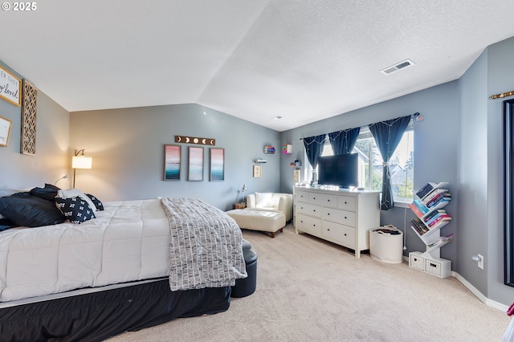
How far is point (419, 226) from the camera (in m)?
2.932
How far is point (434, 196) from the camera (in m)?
2.719
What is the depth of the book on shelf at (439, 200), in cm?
269.1
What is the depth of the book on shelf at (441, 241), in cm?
275.6
